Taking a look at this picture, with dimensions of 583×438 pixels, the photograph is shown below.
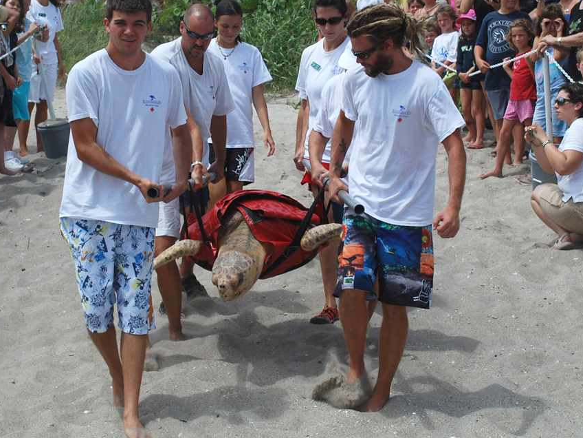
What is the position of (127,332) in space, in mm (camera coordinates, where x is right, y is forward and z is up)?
(-772, 4591, -534)

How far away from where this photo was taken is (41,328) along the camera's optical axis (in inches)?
244

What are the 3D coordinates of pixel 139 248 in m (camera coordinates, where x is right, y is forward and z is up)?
(-0.72, 4.56, -0.14)

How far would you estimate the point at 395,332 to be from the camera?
477 cm

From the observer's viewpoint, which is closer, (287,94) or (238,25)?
(238,25)

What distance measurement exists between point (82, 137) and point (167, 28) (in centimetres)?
1146

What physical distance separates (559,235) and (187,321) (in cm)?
307

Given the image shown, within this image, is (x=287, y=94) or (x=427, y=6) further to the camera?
(x=287, y=94)

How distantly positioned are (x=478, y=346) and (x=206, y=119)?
2.11 metres

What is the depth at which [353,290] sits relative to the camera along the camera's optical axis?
4.72 metres

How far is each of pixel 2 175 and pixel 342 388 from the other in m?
6.02

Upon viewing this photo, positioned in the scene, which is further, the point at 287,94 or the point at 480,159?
the point at 287,94

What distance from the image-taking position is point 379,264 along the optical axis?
4.71 m

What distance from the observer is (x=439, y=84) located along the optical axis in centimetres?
460

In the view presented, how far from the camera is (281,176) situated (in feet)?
31.3

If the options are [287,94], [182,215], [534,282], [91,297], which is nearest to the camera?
[91,297]

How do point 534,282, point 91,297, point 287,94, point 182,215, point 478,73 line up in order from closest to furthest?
point 91,297 < point 182,215 < point 534,282 < point 478,73 < point 287,94

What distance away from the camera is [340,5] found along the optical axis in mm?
5934

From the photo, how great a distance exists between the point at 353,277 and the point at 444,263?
2.70 metres

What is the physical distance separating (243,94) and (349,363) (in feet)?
6.70

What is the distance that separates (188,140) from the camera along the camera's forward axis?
193 inches

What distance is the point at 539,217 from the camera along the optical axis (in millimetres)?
7592

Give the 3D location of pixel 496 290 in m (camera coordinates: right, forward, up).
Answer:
(1.40, 6.68, -0.48)
